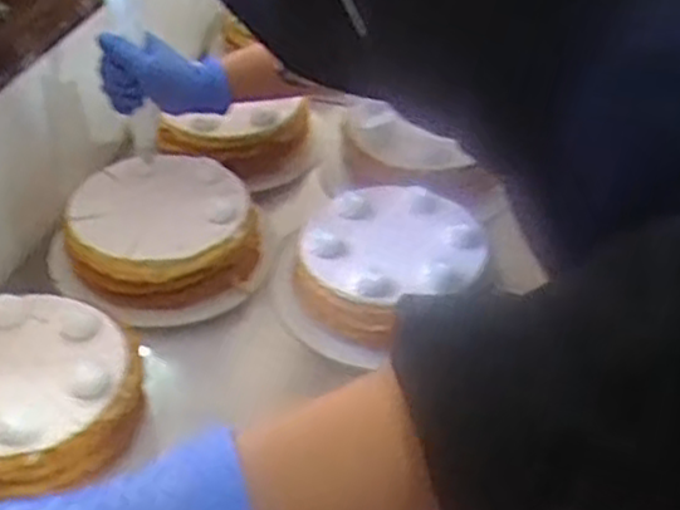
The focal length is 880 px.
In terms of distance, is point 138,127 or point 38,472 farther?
point 138,127

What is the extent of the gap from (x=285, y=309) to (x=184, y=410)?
0.127m

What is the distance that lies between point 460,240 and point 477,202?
60 mm

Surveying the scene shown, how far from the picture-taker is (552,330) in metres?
0.283

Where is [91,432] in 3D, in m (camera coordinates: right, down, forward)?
(-0.174, 0.124, 0.607)

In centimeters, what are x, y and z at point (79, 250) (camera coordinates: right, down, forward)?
(-22.8, -0.4, 76.3)

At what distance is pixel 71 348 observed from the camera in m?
0.663

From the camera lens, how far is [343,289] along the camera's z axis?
2.356 feet

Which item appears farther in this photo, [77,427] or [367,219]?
[367,219]

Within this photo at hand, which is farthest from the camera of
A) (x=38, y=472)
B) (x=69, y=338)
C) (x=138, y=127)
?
(x=138, y=127)

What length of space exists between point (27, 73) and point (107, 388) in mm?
306

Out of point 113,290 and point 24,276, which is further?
point 24,276

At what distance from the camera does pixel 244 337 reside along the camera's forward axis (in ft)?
2.706

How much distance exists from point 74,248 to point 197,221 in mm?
111

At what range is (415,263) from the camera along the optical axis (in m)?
0.740

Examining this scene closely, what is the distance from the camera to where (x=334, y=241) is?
2.476ft

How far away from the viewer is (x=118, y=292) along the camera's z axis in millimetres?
778

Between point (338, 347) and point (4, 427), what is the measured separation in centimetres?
27.1

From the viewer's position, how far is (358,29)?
0.512 meters

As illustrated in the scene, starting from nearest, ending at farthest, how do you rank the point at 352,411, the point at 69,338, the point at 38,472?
the point at 352,411
the point at 38,472
the point at 69,338

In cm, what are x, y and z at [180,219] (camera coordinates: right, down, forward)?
(-14.5, -3.3, 79.5)

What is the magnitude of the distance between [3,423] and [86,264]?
201mm

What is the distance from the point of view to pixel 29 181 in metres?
0.819
